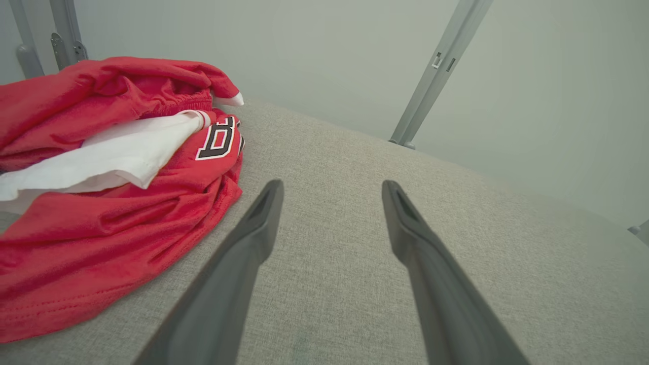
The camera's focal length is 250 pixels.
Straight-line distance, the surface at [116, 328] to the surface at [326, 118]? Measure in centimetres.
67.6

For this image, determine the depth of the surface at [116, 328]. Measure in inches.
5.7

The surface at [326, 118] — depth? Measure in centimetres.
75.1

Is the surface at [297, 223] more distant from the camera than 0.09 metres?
Yes.

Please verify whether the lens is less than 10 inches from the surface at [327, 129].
No.

